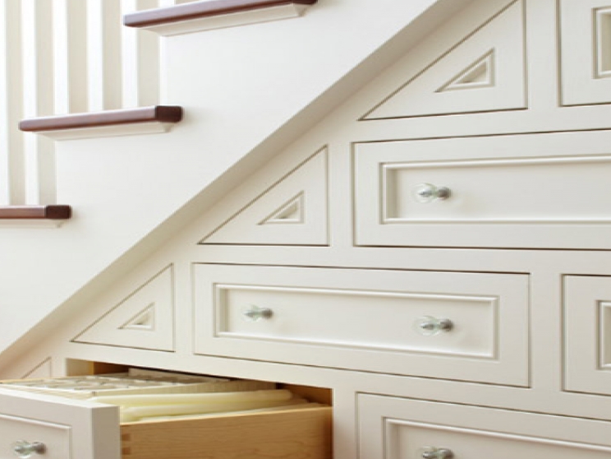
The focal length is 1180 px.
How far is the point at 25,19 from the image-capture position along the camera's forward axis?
2.11 m

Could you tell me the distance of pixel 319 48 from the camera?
1.54m

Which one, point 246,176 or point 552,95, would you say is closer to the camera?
point 552,95

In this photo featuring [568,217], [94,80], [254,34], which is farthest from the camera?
[94,80]

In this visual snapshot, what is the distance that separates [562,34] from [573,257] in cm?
26

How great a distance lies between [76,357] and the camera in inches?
76.7

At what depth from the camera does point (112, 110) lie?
1.86 meters

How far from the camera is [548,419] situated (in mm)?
1385

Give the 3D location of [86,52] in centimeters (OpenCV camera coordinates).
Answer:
(-38, -31, 205)

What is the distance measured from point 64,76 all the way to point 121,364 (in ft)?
1.65

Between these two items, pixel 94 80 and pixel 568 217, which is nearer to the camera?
pixel 568 217

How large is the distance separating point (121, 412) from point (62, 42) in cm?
79

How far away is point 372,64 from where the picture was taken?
4.97 ft

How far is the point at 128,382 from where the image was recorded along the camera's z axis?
5.87 ft

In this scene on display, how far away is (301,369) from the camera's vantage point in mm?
1643

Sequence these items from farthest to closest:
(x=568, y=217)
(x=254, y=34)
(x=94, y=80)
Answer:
(x=94, y=80), (x=254, y=34), (x=568, y=217)

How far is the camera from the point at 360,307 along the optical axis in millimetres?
1576

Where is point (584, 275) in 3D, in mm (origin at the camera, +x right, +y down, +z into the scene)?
(322, 53, 1351)

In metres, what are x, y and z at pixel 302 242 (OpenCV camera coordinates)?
(0.00, 0.02, 1.63)

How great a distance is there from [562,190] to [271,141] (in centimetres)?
43

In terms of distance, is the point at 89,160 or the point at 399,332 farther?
the point at 89,160

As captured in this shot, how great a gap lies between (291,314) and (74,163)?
46 centimetres

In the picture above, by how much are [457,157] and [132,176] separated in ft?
1.80
